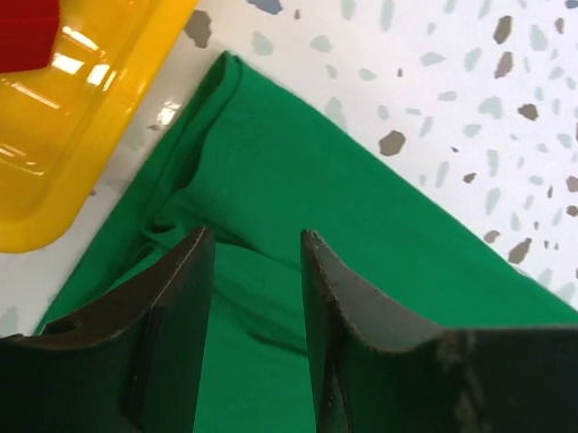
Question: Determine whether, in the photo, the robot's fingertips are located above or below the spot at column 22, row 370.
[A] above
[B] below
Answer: A

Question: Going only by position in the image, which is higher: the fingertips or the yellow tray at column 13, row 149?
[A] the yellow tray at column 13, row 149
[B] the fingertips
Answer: A

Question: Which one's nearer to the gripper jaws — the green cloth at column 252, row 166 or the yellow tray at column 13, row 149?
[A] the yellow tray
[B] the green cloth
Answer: B

